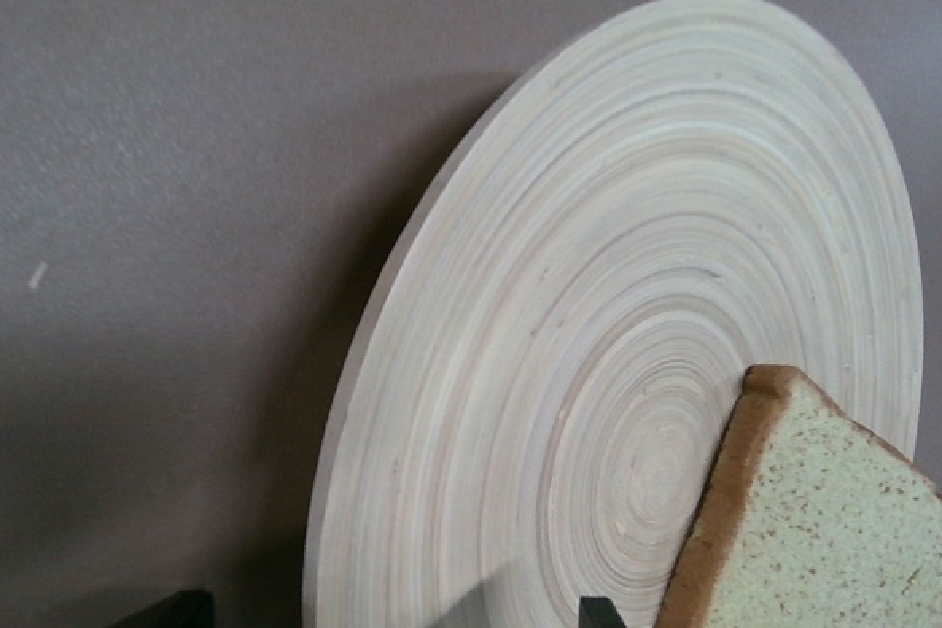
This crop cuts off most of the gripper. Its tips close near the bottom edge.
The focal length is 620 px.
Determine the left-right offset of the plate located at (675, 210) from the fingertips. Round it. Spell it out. three inches to the right
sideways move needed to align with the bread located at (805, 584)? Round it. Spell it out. six inches to the right
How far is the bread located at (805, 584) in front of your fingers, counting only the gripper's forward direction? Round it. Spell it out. three inches
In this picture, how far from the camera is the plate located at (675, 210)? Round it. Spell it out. eight inches
